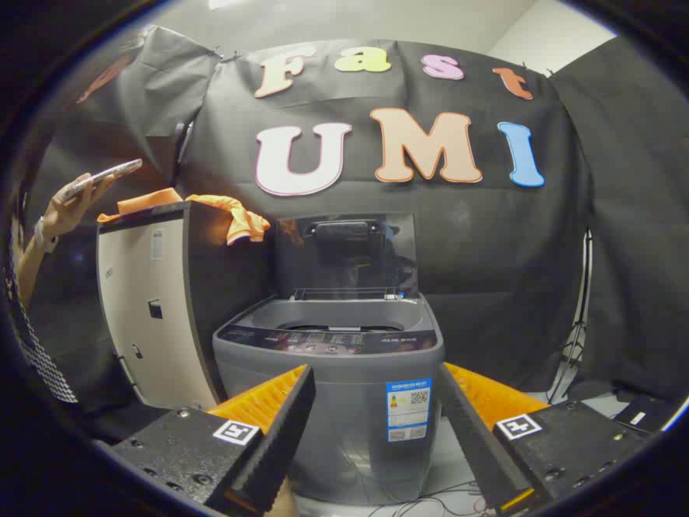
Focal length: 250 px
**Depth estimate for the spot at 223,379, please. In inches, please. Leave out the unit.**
13.2

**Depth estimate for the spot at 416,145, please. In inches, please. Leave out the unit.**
25.1

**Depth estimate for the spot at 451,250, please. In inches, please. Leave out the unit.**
25.5

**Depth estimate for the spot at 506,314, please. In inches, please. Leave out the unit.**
26.4

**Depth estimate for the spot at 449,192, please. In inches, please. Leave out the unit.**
25.2

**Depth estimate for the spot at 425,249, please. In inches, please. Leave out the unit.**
25.5

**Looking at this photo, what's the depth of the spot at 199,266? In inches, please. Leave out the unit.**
14.0

